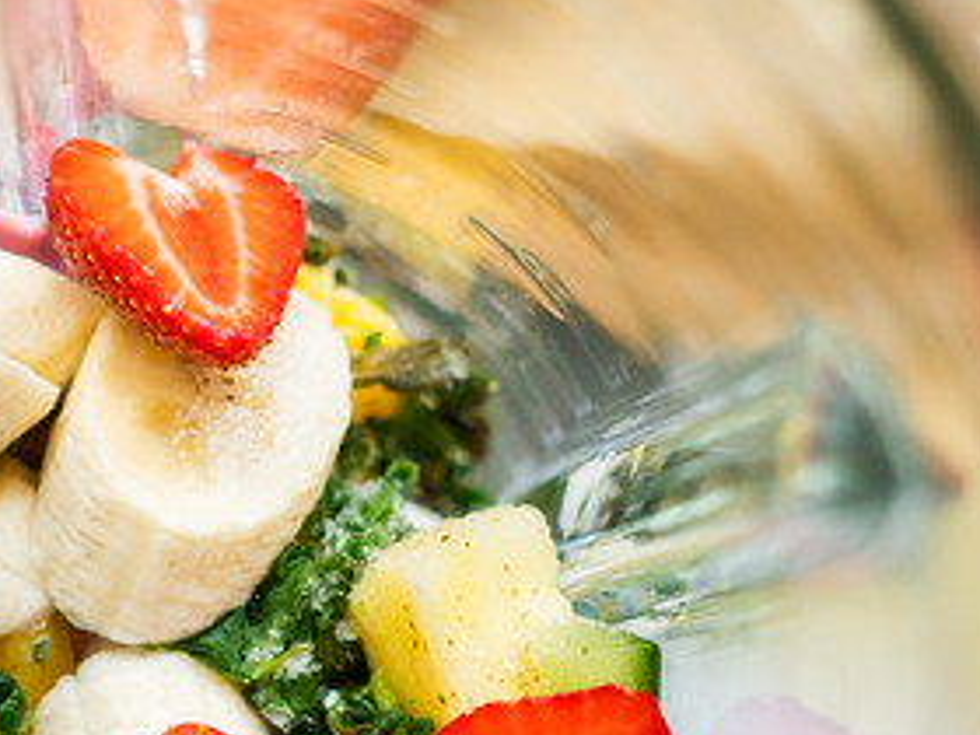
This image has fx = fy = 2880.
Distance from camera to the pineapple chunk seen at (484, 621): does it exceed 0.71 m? Nope
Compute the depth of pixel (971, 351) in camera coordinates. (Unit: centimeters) 27.5 cm
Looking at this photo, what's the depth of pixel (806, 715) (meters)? 0.307 m
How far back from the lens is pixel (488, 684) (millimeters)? 323 mm
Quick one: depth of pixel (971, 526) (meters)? 0.276 m
